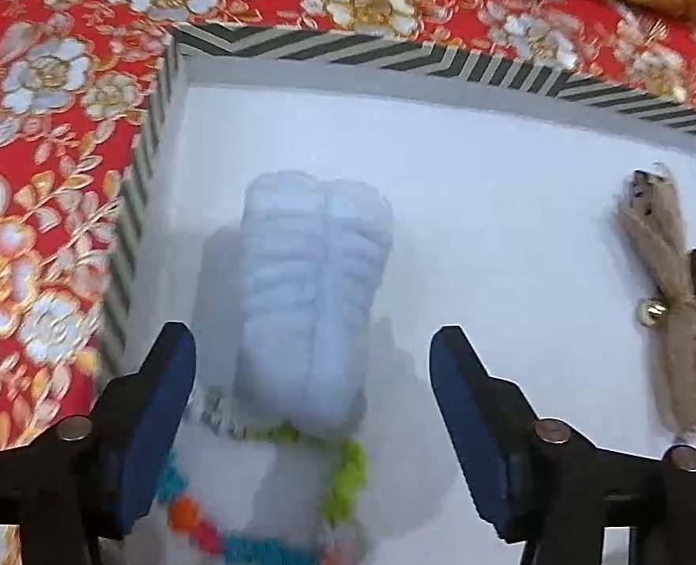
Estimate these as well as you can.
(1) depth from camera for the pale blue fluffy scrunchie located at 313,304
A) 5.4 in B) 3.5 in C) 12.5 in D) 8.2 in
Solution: A
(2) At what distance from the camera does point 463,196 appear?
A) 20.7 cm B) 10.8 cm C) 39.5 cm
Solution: A
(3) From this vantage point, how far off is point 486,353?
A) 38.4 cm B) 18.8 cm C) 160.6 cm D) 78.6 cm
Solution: B
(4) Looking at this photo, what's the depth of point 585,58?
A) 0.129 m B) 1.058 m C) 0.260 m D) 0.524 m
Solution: C
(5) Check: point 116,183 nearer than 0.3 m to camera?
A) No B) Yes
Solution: B
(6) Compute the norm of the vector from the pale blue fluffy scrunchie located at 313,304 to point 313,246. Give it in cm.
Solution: 1.7 cm.
